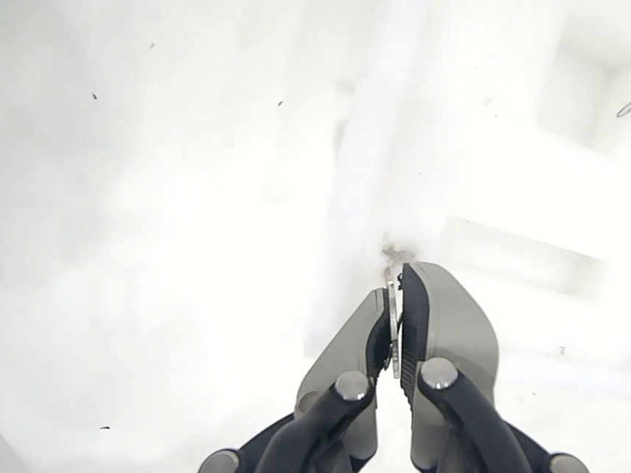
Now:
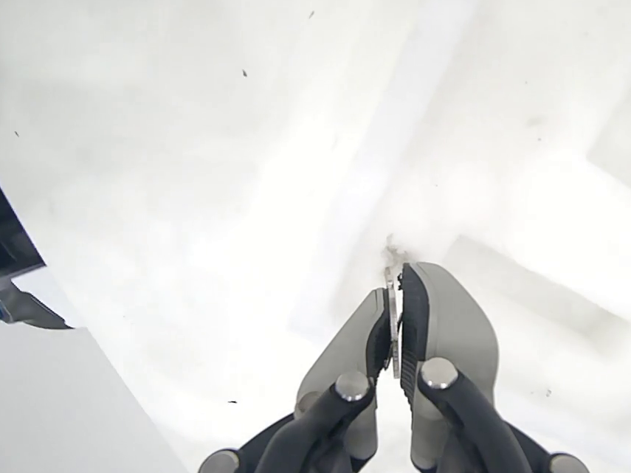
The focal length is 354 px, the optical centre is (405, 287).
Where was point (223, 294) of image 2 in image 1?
[84, 309]
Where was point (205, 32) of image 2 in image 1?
[56, 62]
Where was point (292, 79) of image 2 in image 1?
[137, 100]
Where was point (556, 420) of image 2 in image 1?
hidden
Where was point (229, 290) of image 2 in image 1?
[89, 304]
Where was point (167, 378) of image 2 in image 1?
[32, 408]
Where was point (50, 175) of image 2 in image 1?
out of view
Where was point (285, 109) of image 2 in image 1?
[132, 126]
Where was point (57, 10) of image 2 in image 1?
out of view
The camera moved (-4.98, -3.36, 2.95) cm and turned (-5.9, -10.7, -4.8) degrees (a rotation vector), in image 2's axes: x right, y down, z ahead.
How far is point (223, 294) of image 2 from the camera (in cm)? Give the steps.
In image 1: (84, 309)
Lens distortion: too large to triangulate
Depth by eye ≈ 25.3 cm
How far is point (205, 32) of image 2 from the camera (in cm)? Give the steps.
In image 1: (56, 62)
Lens distortion: too large to triangulate
Depth by eye ≈ 17.9 cm
